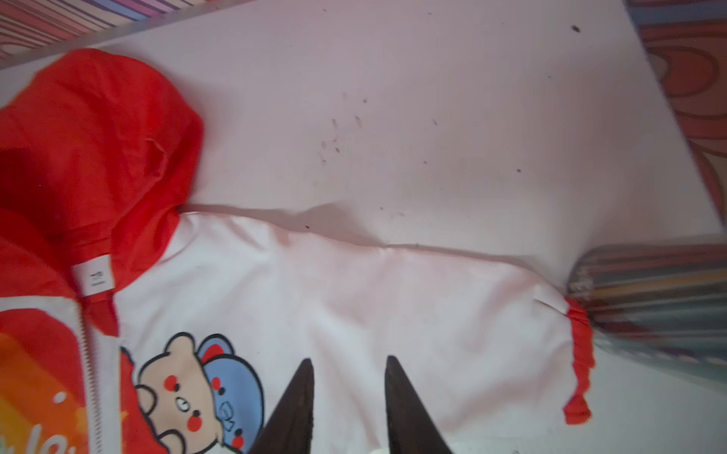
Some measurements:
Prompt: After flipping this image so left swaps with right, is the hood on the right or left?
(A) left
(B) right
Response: B

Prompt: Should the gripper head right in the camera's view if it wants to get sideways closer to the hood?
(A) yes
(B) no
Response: B

